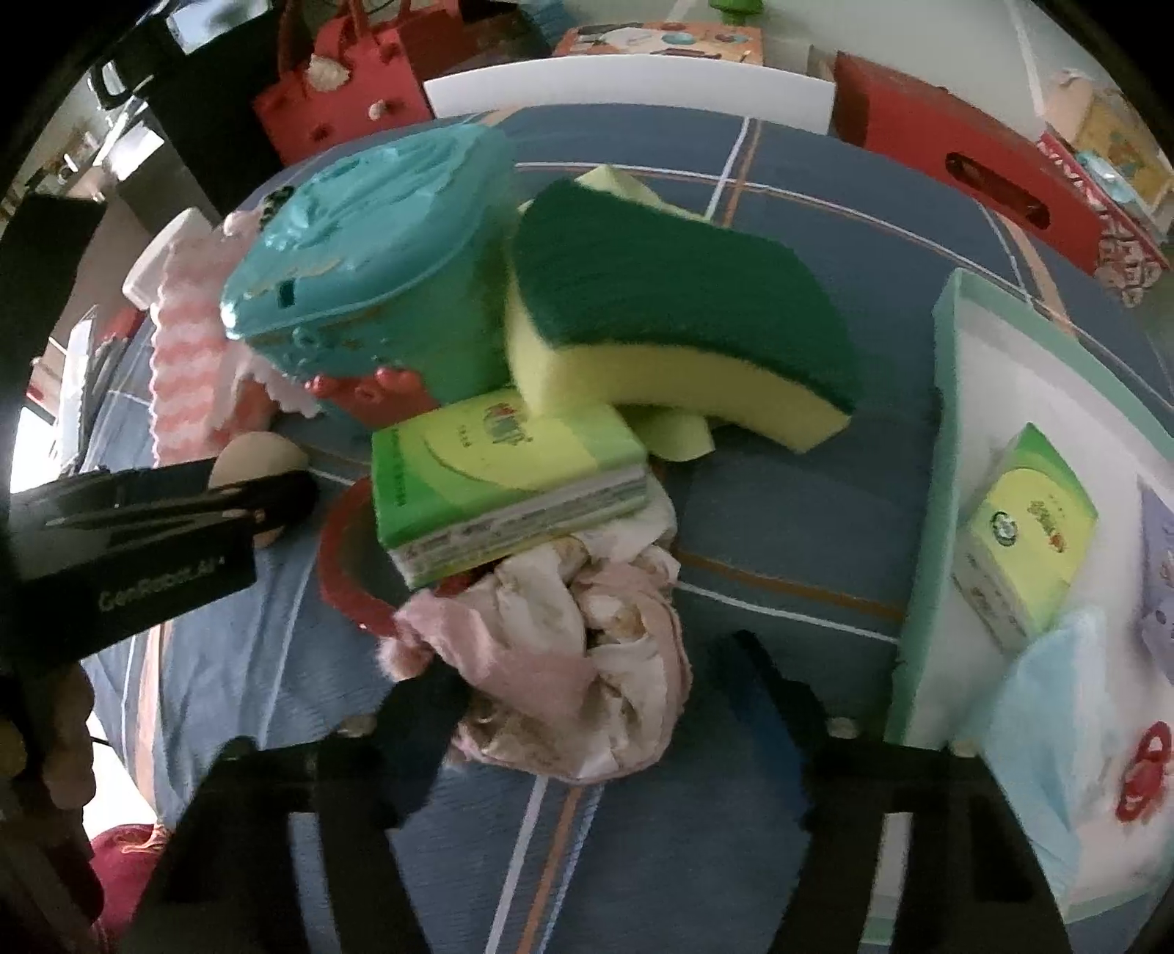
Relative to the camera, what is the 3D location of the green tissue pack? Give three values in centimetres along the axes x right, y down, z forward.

(-1.9, -0.9, 9.7)

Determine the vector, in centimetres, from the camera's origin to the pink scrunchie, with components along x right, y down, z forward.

(-0.7, 3.1, 9.5)

